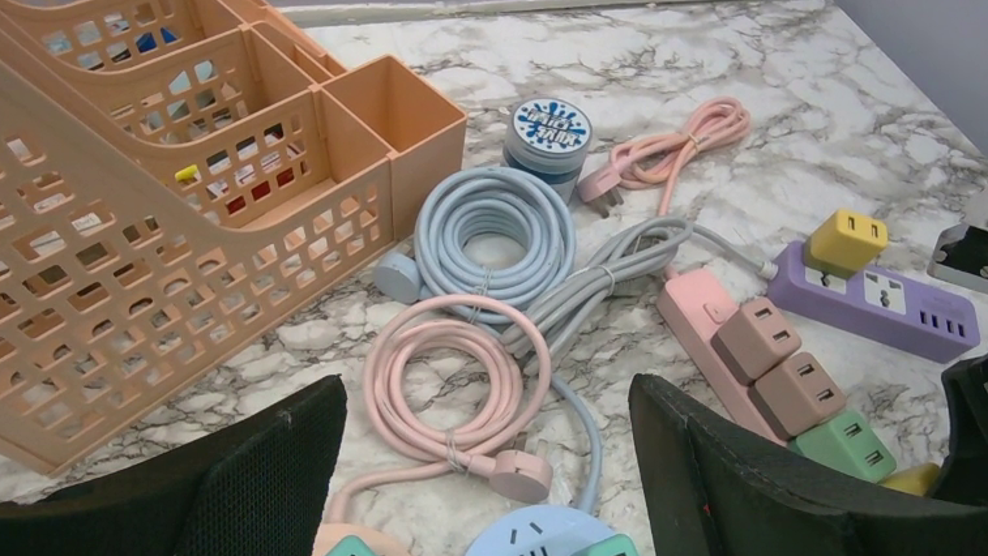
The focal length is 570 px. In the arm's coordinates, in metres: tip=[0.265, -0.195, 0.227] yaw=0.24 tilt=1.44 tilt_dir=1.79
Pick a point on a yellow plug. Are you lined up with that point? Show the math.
Yellow plug: pixel (846, 243)
Where the gripper would land if lowered straight down: (441, 542)
Gap right in the picture ≈ 0.280 m
Gap up in the picture ≈ 0.201 m
Picture right, in the arm's axes = (cos(yaw), sin(yaw)) = (cos(0.24), sin(0.24)) = (0.971, 0.238)
Picture up, in the arm's axes = (-sin(yaw), cos(yaw)) = (-0.238, 0.971)
Move = gap right × picture right + gap up × picture up = 0.280 × (0.971, 0.238) + 0.201 × (-0.238, 0.971) = (0.224, 0.262) m
Target = tip + move = (0.265, -0.195) + (0.224, 0.262) = (0.489, 0.067) m
Length of the move = √(0.224² + 0.262²) = 0.345 m
Lined up (within 0.02 m)? 0.345 ≥ 0.02, so no
